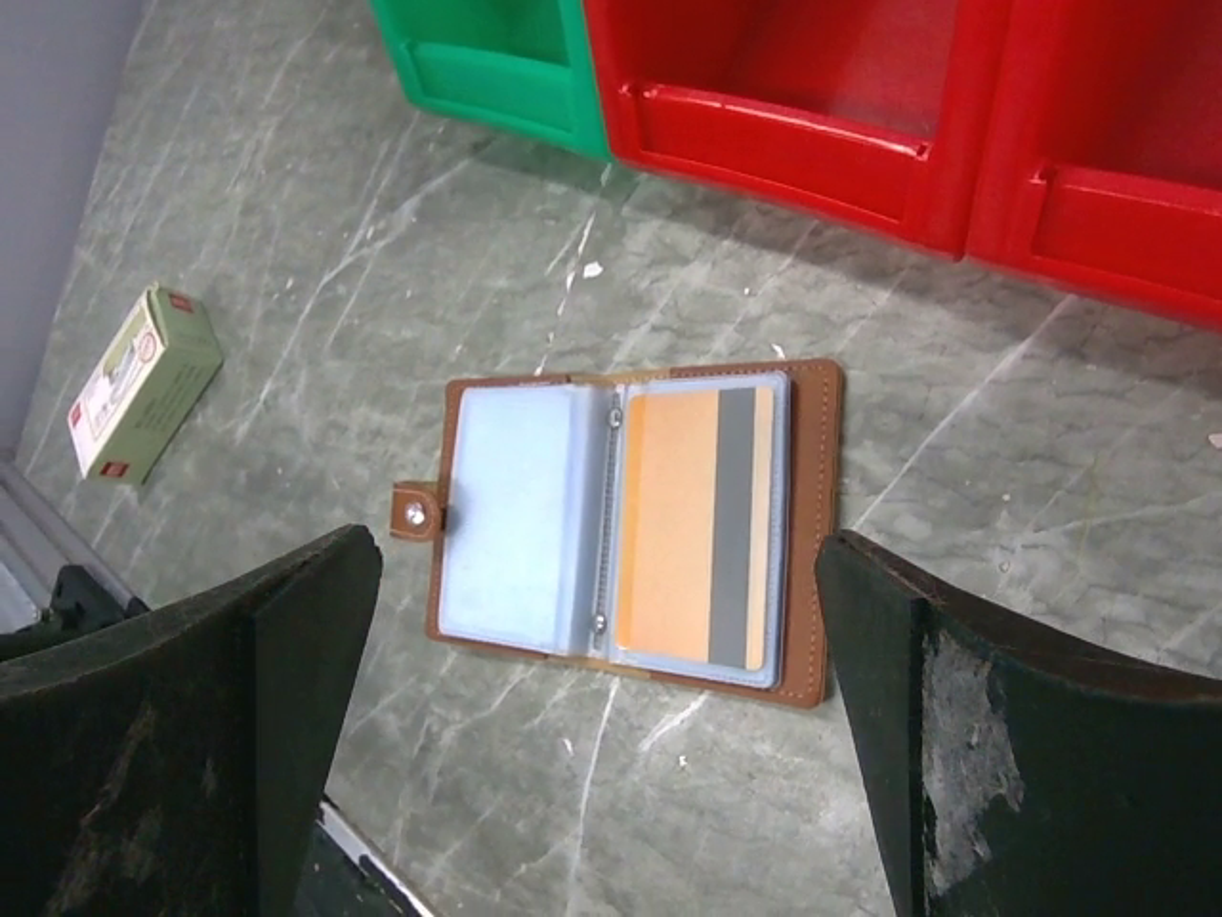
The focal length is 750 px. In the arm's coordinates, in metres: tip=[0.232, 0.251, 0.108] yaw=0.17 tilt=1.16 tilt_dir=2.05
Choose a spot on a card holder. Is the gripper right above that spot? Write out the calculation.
Card holder: at (631, 524)
Going straight down, the gripper lands at: (787, 554)
Gap right in the image ≈ -0.055 m
Gap up in the image ≈ 0.011 m
Image right, in the arm's axes = (cos(yaw), sin(yaw)) = (cos(0.17), sin(0.17)) = (0.986, 0.169)
Image up, in the arm's axes = (-sin(yaw), cos(yaw)) = (-0.169, 0.986)
Move = gap right × image right + gap up × image up = -0.055 × (0.986, 0.169) + 0.011 × (-0.169, 0.986) = (-0.056, 0.002) m
New position = tip + move = (0.232, 0.251) + (-0.056, 0.002) = (0.176, 0.253) m
Distance to move = √((-0.056)² + 0.002²) = 0.056 m
Lined up (within 0.02 m)? 0.056 ≥ 0.02, so no
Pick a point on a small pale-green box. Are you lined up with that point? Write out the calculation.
Small pale-green box: at (159, 363)
Going straight down, the gripper lands at: (787, 554)
Gap right in the image ≈ -0.350 m
Gap up in the image ≈ 0.109 m
Image right, in the arm's axes = (cos(yaw), sin(yaw)) = (cos(0.17), sin(0.17)) = (0.986, 0.169)
Image up, in the arm's axes = (-sin(yaw), cos(yaw)) = (-0.169, 0.986)
Move = gap right × image right + gap up × image up = -0.350 × (0.986, 0.169) + 0.109 × (-0.169, 0.986) = (-0.364, 0.048) m
New position = tip + move = (0.232, 0.251) + (-0.364, 0.048) = (-0.132, 0.299) m
Distance to move = √((-0.364)² + 0.048²) = 0.367 m
Lined up (within 0.02 m)? 0.367 ≥ 0.02, so no
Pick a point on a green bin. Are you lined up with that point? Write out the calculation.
Green bin: at (506, 65)
Going straight down, the gripper lands at: (787, 554)
Gap right in the image ≈ -0.080 m
Gap up in the image ≈ 0.170 m
Image right, in the arm's axes = (cos(yaw), sin(yaw)) = (cos(0.17), sin(0.17)) = (0.986, 0.169)
Image up, in the arm's axes = (-sin(yaw), cos(yaw)) = (-0.169, 0.986)
Move = gap right × image right + gap up × image up = -0.080 × (0.986, 0.169) + 0.170 × (-0.169, 0.986) = (-0.108, 0.154) m
New position = tip + move = (0.232, 0.251) + (-0.108, 0.154) = (0.124, 0.405) m
Distance to move = √((-0.108)² + 0.154²) = 0.188 m
Lined up (within 0.02 m)? 0.188 ≥ 0.02, so no
